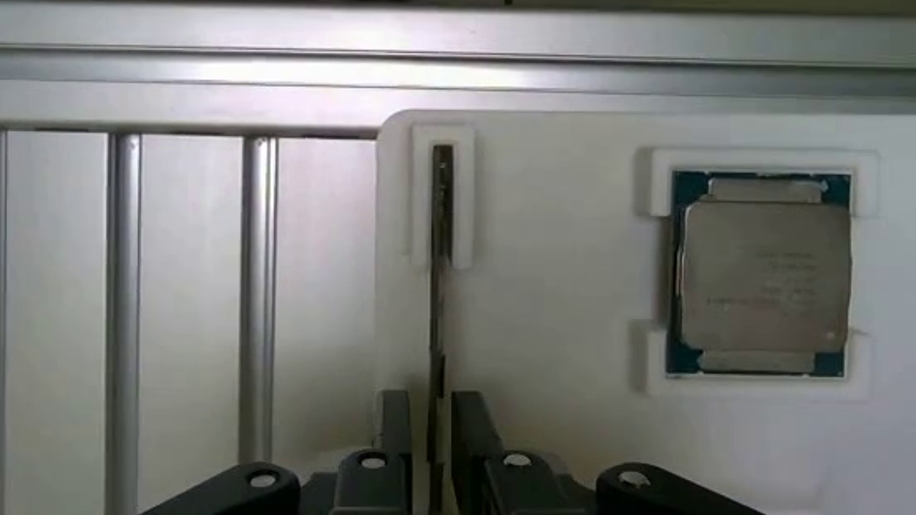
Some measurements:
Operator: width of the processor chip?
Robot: 4.3 cm
